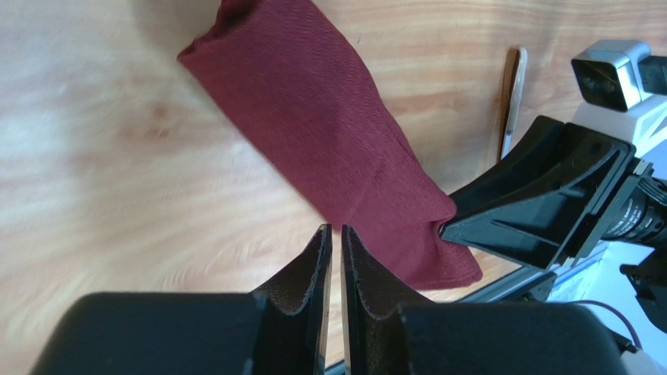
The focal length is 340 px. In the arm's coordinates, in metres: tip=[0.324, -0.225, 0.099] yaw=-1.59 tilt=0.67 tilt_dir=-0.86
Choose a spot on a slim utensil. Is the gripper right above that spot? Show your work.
Slim utensil: at (516, 100)
Going straight down, the gripper lands at: (268, 169)
Error right in the picture ≈ 0.234 m
Error up in the picture ≈ 0.025 m
Picture right, in the arm's axes = (cos(yaw), sin(yaw)) = (cos(-1.59), sin(-1.59)) = (-0.019, -1.000)
Picture up, in the arm's axes = (-sin(yaw), cos(yaw)) = (1.000, -0.019)
Move = error right × picture right + error up × picture up = 0.234 × (-0.019, -1.000) + 0.025 × (1.000, -0.019) = (0.021, -0.234) m
New position = tip + move = (0.324, -0.225) + (0.021, -0.234) = (0.345, -0.459) m
Distance to move = √(0.021² + (-0.234)²) = 0.235 m
Lined up (within 0.02 m)? 0.235 ≥ 0.02, so no
